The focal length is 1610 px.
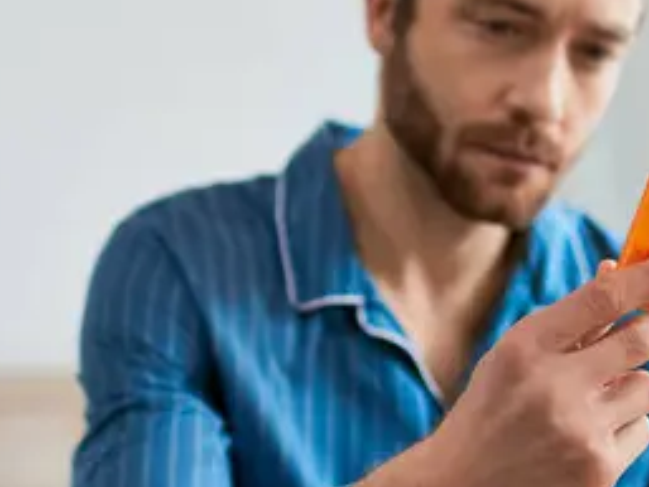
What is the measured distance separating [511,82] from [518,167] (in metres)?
0.07

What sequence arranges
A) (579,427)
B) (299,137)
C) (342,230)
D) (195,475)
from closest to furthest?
(579,427) → (195,475) → (342,230) → (299,137)

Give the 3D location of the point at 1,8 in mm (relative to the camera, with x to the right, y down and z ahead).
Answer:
(-583, -425, 3003)

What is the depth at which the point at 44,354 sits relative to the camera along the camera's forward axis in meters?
2.99

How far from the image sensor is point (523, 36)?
4.55 ft

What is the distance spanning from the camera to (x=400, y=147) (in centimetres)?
148

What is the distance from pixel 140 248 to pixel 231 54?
6.00 ft

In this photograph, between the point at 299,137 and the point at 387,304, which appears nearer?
the point at 387,304

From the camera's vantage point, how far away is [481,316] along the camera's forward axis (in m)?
1.47

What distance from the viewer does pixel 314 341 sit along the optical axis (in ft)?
4.45

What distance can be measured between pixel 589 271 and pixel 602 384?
2.18 feet

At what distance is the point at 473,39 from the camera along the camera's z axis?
1398 millimetres

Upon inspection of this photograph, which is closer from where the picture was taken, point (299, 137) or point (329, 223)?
point (329, 223)

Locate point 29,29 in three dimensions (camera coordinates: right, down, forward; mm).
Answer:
(-536, -391, 3017)

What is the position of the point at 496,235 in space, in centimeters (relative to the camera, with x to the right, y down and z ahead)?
(16, -1, 149)

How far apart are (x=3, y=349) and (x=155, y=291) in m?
1.70

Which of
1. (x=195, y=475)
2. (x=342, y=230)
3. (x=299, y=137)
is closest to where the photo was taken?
(x=195, y=475)

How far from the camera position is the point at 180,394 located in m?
1.26

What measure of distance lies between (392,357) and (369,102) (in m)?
1.87

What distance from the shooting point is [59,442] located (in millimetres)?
2833

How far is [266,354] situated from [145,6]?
186 cm

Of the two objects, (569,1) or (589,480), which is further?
(569,1)

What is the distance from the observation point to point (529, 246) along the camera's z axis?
148 centimetres
